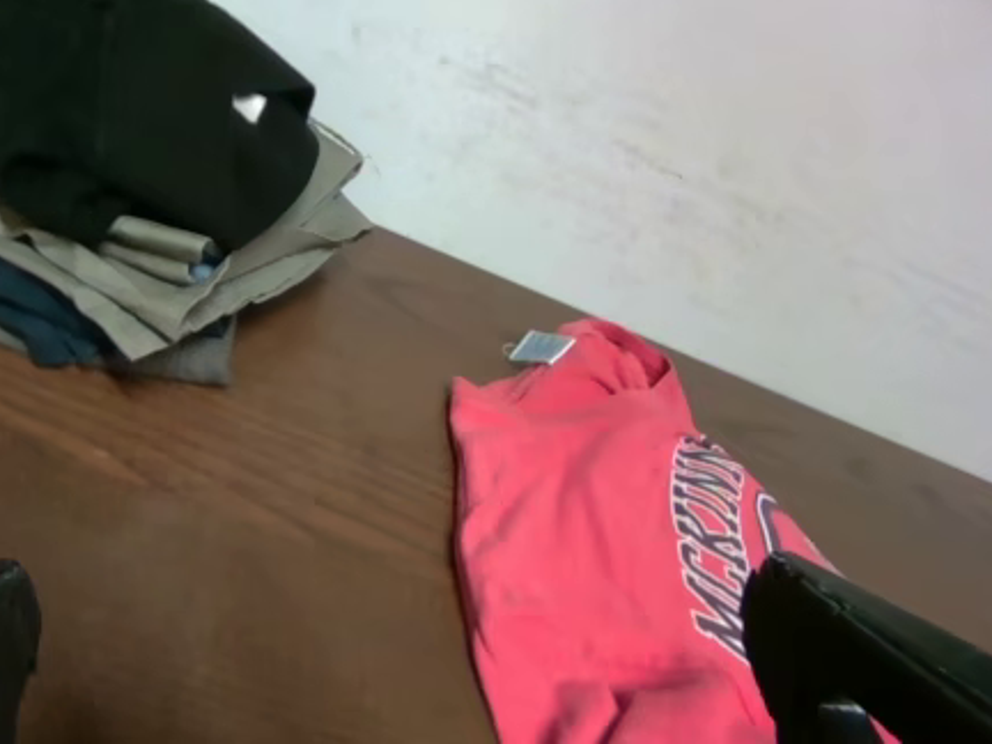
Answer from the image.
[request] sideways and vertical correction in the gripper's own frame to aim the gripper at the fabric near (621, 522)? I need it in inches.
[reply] right: 5 in, down: 8 in
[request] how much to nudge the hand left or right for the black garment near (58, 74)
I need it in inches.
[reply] left: 6 in
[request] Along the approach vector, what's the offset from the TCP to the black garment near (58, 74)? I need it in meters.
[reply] 0.27 m
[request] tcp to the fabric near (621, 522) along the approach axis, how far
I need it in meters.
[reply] 0.24 m
